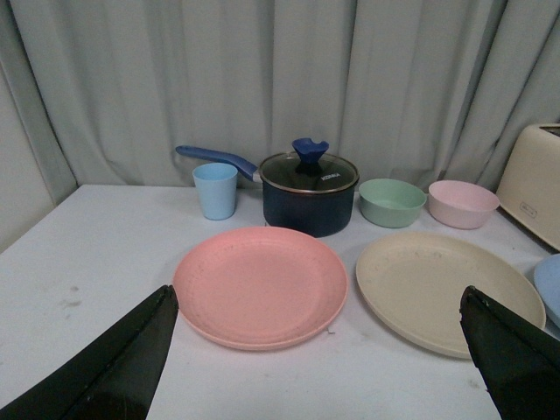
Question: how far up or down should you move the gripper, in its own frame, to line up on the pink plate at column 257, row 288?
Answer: 248 millimetres down

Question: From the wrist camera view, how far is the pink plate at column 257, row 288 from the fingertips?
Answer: About 375 millimetres

